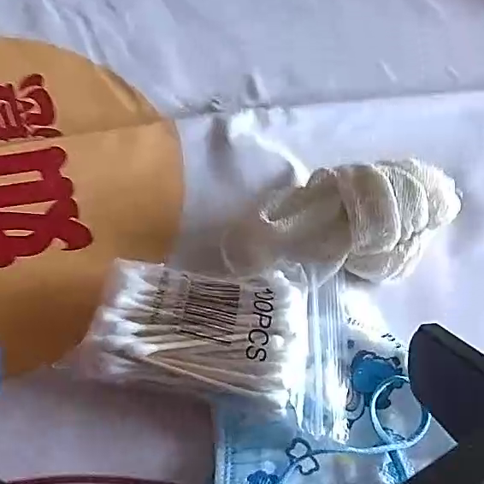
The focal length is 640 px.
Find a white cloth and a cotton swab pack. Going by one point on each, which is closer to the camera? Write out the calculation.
White cloth: pixel (366, 220), depth: about 25.5 cm
Cotton swab pack: pixel (167, 327), depth: about 21.4 cm
Comparison: 21.4 < 25.5
Closer: cotton swab pack
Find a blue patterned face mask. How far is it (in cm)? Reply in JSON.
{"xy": [271, 467], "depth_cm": 19.7}
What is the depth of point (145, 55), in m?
0.368
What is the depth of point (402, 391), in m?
0.220
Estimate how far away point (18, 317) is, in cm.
23.6
